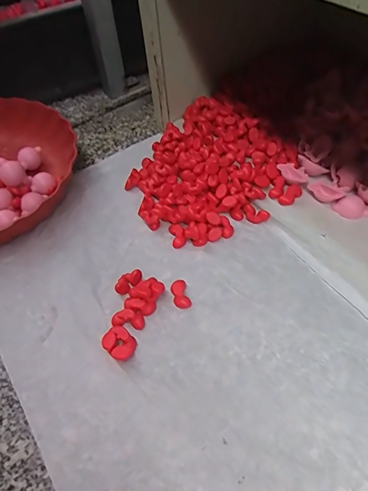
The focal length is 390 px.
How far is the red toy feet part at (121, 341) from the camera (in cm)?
35.3
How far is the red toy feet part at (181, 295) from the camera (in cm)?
38.5
